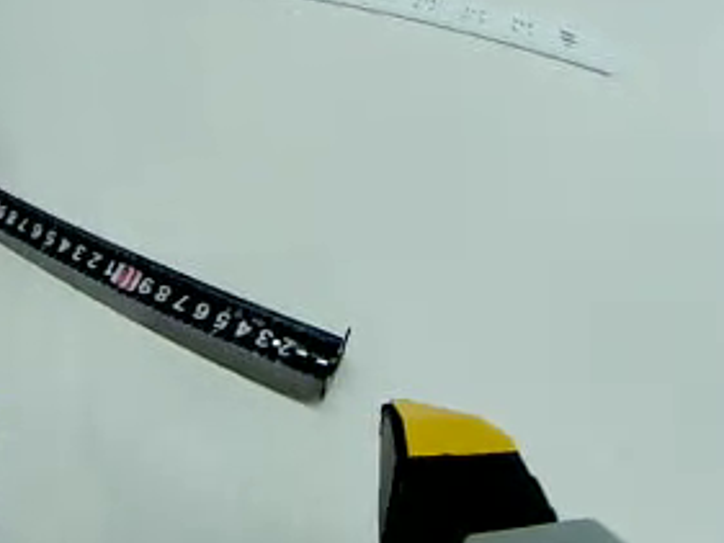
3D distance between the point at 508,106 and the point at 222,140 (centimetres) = 19.0
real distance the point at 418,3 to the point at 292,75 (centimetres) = 15.4
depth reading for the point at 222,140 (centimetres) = 30.0
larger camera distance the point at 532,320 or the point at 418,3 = point at 418,3
